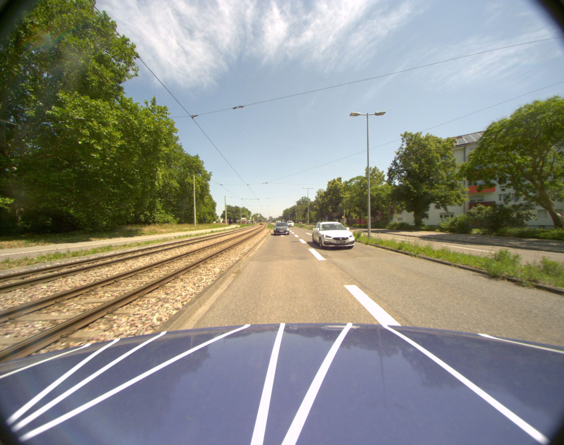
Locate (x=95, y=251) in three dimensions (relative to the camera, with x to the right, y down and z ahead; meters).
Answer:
(-9.10, 1.30, 9.59)

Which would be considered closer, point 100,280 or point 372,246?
point 100,280

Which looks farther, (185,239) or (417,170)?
(417,170)

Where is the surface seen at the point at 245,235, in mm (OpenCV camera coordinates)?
(-4448, 1280, 23477)

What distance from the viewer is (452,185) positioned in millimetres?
24362

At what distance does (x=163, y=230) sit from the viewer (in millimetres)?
24057

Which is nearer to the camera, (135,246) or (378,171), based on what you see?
(135,246)

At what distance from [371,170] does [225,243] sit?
35.1 m

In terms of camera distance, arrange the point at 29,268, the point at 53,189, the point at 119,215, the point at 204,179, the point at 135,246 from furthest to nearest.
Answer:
1. the point at 204,179
2. the point at 119,215
3. the point at 53,189
4. the point at 135,246
5. the point at 29,268

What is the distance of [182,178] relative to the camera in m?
41.7

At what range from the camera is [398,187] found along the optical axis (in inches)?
1065

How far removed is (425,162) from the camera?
2363cm

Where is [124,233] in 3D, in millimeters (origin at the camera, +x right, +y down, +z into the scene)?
(-16432, 913, 20557)

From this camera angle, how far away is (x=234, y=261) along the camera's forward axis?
7962mm

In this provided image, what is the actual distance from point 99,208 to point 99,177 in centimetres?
289

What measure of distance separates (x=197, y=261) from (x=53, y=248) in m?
9.36

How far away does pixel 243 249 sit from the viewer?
10826 millimetres

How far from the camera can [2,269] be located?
637 cm

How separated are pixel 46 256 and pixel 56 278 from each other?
336 centimetres

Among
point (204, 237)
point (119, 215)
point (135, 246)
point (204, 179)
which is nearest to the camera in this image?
point (135, 246)

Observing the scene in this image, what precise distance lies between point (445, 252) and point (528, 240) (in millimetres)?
9804

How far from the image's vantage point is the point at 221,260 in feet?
26.6

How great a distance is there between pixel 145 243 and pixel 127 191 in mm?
7969
